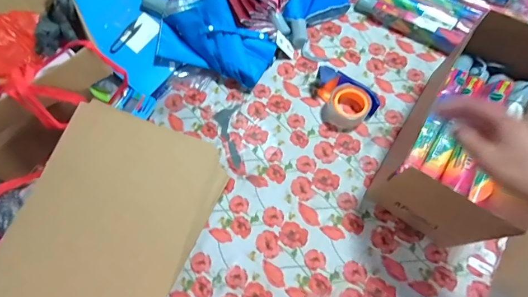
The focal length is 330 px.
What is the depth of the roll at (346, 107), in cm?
72.0
